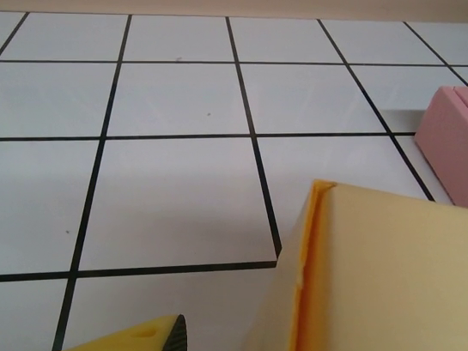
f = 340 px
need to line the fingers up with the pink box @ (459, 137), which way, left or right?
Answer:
Right.
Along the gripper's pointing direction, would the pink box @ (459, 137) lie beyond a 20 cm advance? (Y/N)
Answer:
N
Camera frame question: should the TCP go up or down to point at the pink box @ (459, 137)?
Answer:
That's a move up.
